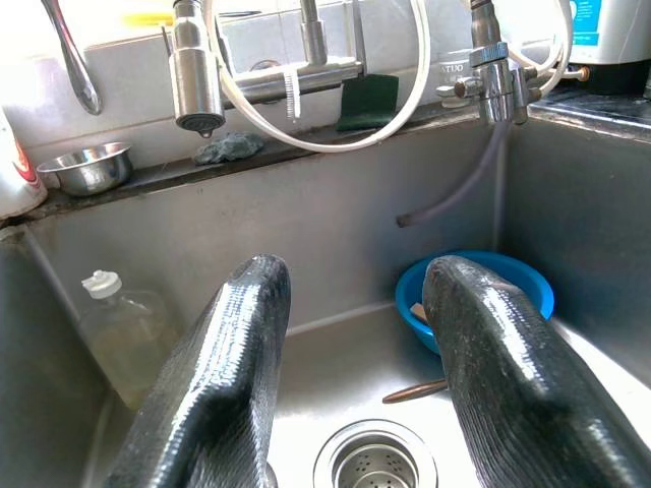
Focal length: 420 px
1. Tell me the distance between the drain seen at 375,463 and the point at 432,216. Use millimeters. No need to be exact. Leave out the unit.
281
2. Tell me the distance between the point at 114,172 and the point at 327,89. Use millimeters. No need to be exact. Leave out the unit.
228
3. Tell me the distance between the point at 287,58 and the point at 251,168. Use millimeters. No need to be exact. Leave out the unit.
130
